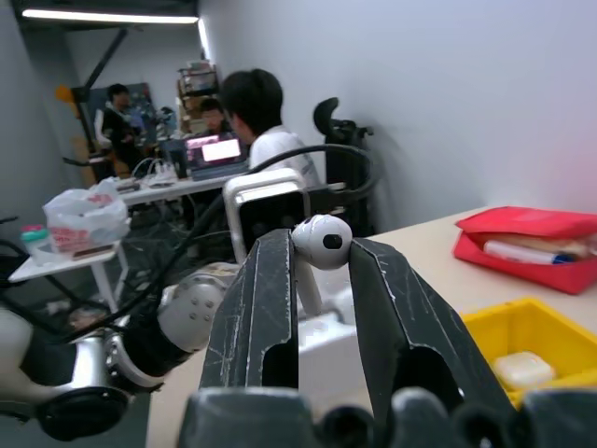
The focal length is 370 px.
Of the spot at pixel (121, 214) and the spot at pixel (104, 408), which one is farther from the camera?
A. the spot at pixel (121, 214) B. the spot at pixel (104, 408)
A
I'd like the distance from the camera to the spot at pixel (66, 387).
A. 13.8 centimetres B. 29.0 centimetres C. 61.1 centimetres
B
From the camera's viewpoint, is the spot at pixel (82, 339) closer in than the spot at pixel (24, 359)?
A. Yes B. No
B
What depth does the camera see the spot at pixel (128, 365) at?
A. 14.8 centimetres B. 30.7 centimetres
B
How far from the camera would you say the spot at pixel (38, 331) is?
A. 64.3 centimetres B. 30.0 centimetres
B
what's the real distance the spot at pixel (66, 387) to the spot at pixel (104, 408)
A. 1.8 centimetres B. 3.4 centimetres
B
